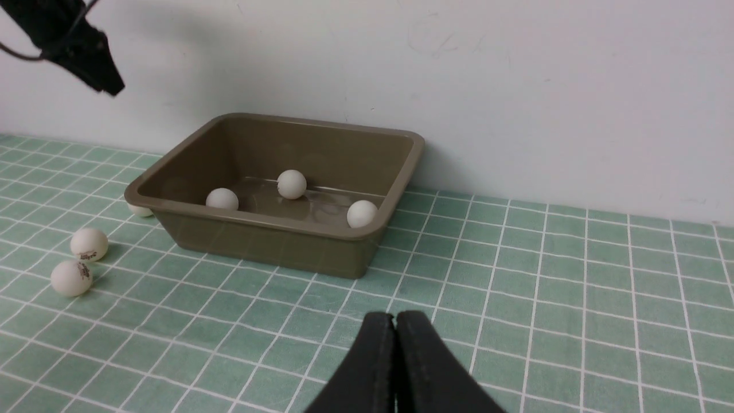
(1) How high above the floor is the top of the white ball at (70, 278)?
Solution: ~36 millimetres
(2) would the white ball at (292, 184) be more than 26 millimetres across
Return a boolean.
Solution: true
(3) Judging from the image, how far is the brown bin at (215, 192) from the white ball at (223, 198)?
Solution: ~15 millimetres
